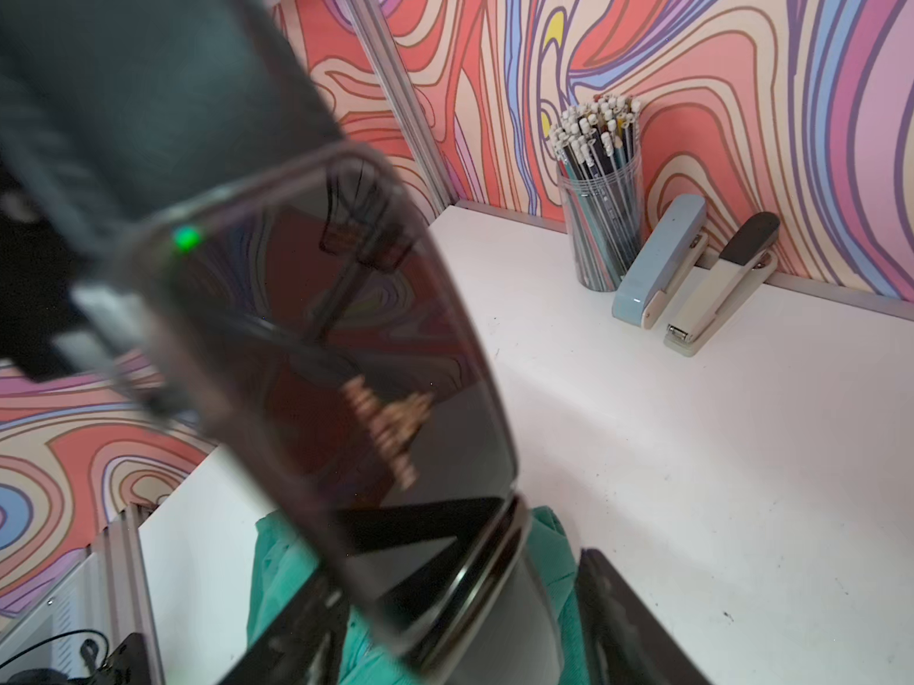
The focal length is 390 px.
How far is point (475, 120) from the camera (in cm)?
60.6
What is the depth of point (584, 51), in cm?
42.9
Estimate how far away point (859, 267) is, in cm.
38.7
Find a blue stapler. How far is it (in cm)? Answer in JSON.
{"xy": [674, 248], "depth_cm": 42.3}
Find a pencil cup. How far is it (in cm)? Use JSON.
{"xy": [600, 199], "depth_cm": 40.7}
